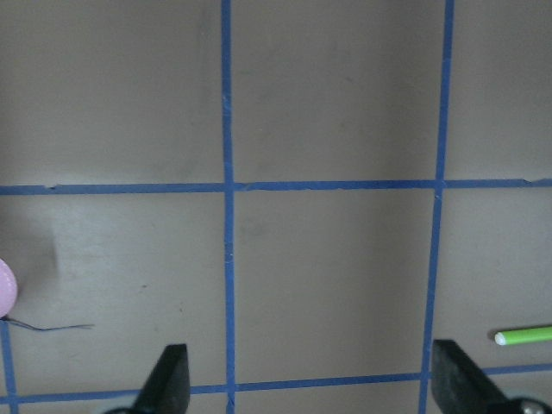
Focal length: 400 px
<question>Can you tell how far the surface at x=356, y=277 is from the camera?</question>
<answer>The surface at x=356, y=277 is at a depth of 467 mm.</answer>
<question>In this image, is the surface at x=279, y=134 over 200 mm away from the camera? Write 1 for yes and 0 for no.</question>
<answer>1</answer>
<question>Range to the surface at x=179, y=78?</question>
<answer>The surface at x=179, y=78 has a depth from the camera of 413 mm.</answer>
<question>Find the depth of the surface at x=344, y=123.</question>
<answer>In this image, the depth of the surface at x=344, y=123 is roughly 437 mm.</answer>
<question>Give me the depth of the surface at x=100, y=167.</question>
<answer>The surface at x=100, y=167 is at a depth of 419 mm.</answer>
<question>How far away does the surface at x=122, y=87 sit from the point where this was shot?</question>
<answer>From the lens, the surface at x=122, y=87 is about 409 mm away.</answer>
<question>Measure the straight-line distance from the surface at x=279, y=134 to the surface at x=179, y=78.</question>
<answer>In the real scene, the surface at x=279, y=134 and the surface at x=179, y=78 are separated by 118 mm, point to point.</answer>
